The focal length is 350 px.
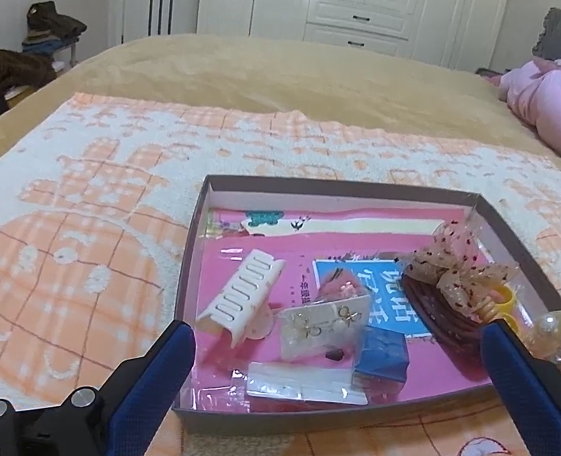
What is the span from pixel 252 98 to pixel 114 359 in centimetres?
54.4

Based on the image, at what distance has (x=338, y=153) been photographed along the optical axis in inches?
18.55

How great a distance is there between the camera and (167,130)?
19.25 inches

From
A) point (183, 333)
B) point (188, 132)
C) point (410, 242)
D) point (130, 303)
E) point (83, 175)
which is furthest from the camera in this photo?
point (188, 132)

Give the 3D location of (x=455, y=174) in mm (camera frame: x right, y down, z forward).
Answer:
(251, -79, 462)

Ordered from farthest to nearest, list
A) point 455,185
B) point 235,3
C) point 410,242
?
1. point 235,3
2. point 455,185
3. point 410,242

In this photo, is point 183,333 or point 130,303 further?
point 130,303

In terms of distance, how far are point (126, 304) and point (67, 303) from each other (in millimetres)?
51

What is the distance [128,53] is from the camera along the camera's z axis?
3.242 ft

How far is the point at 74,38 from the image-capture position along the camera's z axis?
1.697 meters

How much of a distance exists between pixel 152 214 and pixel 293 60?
89.8 cm

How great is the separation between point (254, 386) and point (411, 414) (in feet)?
0.324

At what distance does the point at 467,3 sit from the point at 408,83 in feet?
6.523

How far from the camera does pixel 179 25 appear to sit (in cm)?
265.1

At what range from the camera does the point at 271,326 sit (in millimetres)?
243

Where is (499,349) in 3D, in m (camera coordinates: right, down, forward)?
(0.064, 0.037, 0.085)

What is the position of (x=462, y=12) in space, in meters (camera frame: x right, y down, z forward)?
(1.366, -1.726, 2.134)

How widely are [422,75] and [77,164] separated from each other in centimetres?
122.8

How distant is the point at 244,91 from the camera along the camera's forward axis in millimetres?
686

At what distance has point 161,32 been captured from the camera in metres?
2.714

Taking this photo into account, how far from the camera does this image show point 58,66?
145.9cm

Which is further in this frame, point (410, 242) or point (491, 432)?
point (410, 242)
